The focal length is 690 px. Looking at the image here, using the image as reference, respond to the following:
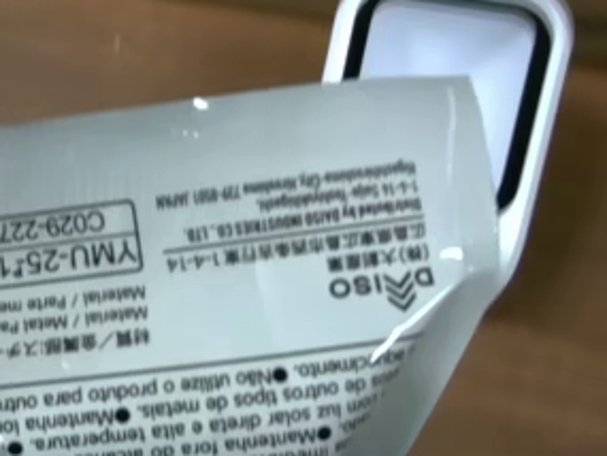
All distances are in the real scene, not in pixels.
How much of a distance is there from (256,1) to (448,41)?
0.467ft

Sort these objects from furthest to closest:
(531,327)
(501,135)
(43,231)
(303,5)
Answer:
(303,5), (531,327), (501,135), (43,231)

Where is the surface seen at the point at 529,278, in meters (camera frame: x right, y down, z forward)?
(0.102, 0.024, 0.338)

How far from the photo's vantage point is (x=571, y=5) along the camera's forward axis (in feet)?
1.14

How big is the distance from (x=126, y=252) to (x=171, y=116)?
1.4 cm

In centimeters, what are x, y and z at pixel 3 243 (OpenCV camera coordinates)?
(-2.9, 0.1, 6.3)

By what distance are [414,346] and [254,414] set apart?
0.67 inches

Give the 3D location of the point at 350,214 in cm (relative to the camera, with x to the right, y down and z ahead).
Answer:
(0.4, -0.1, 6.8)

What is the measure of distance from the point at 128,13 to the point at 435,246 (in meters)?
0.35

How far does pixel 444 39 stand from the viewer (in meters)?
0.28

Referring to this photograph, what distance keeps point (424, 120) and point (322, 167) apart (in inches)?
0.45

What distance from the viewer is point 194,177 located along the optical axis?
0.217ft

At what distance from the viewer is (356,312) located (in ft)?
0.22

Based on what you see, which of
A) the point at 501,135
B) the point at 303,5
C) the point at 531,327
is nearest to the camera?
the point at 501,135

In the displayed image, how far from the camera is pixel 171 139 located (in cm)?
6.6

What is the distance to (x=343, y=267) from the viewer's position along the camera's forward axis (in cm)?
6.8

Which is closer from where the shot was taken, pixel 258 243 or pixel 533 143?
pixel 258 243

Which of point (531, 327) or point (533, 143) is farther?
point (531, 327)

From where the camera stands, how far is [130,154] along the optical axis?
0.07 meters

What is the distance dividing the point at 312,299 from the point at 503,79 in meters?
0.23

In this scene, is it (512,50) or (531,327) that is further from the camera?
(531,327)

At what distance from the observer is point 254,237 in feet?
0.22

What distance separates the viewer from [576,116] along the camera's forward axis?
14.43 inches
